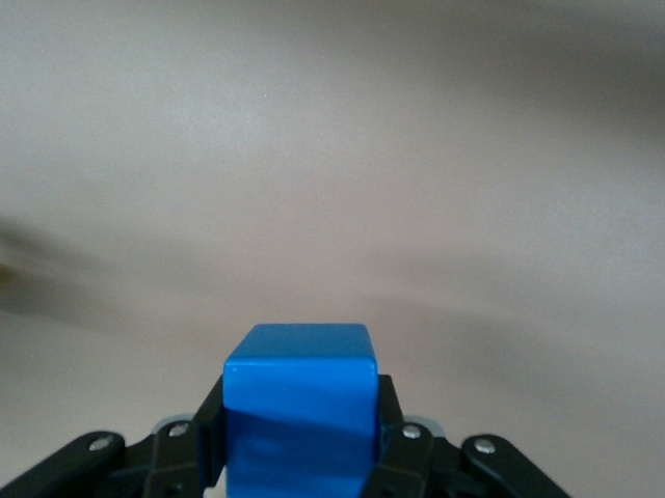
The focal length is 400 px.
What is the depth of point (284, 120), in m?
0.40
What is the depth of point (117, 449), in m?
0.10
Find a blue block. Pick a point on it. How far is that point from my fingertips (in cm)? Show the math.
Where the fingertips would meet: at (308, 396), depth ≈ 16.4 cm
Blue block: at (301, 383), depth ≈ 12.7 cm
Ahead = object depth - fingertip depth = 12.7 - 16.4 = -3.7 cm
Right of the fingertips ≈ 0.0 cm
Down from the fingertips ≈ -1.8 cm
Distance = √(ahead² + right² + down²) = √((-3.7)² + 0.0² + (-1.8)²) = 4.1 cm
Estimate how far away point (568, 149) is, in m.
0.39
